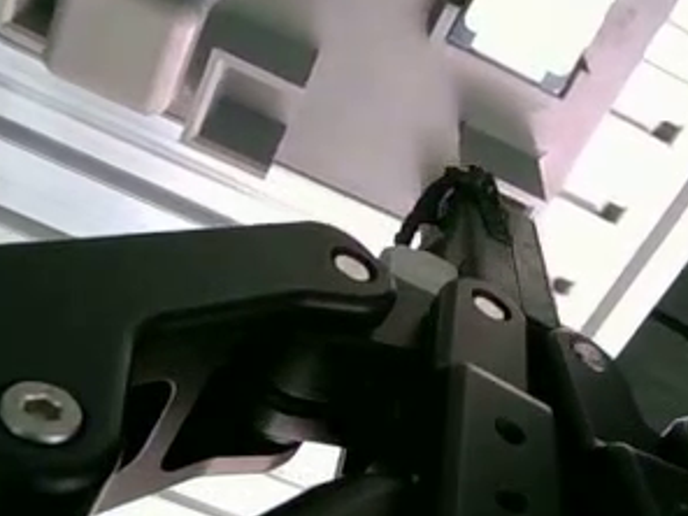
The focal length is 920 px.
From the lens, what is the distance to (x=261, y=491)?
18.52 inches

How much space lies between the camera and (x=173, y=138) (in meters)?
0.379

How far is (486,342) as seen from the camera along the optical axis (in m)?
0.114

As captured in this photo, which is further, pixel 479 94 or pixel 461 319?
pixel 479 94

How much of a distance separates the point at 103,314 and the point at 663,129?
1.020 feet

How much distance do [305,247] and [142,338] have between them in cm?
3.0

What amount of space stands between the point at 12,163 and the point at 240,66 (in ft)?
0.426

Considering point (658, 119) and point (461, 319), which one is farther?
point (658, 119)

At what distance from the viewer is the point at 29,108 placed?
378 millimetres

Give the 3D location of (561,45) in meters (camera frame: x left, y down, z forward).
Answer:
(-0.076, -0.074, 0.320)

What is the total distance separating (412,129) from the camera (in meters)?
0.358

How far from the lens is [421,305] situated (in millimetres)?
126

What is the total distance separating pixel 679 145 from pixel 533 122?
0.198ft

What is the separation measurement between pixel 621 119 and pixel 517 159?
4.8 cm

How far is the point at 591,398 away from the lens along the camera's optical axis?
0.116 metres

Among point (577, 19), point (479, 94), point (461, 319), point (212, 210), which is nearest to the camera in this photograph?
point (461, 319)

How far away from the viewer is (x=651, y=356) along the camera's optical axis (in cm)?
138.2

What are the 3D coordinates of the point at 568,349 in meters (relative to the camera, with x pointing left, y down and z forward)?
(-0.031, 0.013, 0.125)

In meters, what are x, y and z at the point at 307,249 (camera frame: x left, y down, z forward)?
(0.004, -0.001, 0.116)

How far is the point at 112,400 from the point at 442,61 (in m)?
0.282

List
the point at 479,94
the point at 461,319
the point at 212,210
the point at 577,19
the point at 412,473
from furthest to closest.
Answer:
the point at 212,210 → the point at 479,94 → the point at 577,19 → the point at 461,319 → the point at 412,473

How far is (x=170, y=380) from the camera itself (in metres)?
0.100
